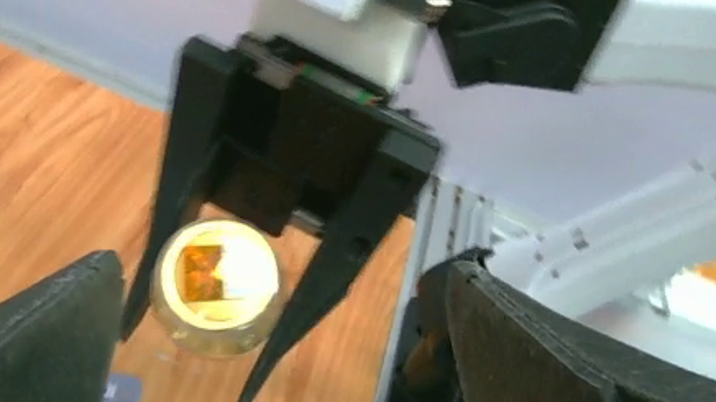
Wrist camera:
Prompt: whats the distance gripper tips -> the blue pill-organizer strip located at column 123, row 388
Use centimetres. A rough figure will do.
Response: 36

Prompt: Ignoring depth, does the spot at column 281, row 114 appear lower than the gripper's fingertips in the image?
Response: no

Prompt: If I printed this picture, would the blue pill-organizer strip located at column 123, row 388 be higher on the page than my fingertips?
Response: no

